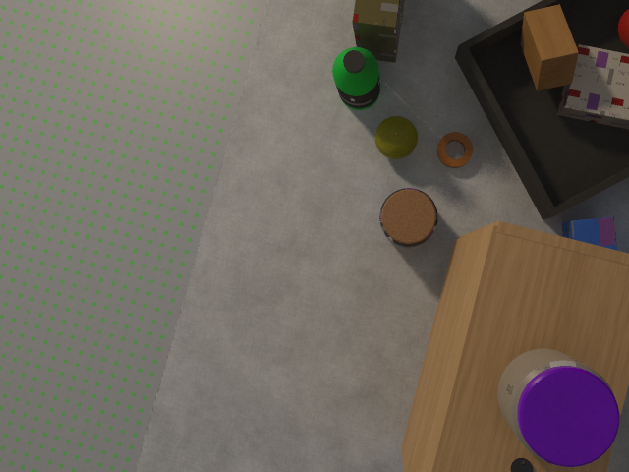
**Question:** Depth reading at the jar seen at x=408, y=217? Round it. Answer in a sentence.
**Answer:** The camera is 1.2 m from the jar seen at x=408, y=217.

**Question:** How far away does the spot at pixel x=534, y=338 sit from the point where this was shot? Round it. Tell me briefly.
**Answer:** 0.8 m or so.

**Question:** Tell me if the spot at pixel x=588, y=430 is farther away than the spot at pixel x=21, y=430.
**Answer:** no

